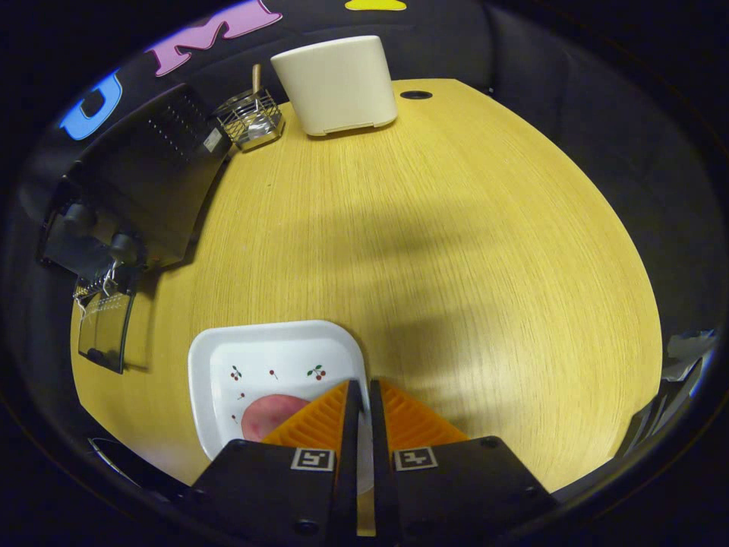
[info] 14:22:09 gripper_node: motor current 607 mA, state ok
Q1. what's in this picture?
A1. a gripper with orange fingers is over a light wooden table holding a white plate with a flat pink round thing on it, a white toaster-like appliance, a small wire basket and a black appliance with knobs.

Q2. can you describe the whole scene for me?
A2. it's a wide fisheye view of a light wood tabletop with dark padded-looking walls around it and some colourful letters at the top. a white appliance and a small wire basket sit at the back, with a black appliance with knobs on the left. near the front, a gripper with orange fingers is over a white cherry-patterned plate with a flat pink round item on it.

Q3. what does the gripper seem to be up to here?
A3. it looks like it's either picking up the pink round item from the plate or has just put it there.

Q4. How far is the white square plate at (274, 357) from me, looking through this camera? Tell me briefly.
A4. Roughly 6.4 inches from the viewpoint.

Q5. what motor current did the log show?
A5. 607 mA

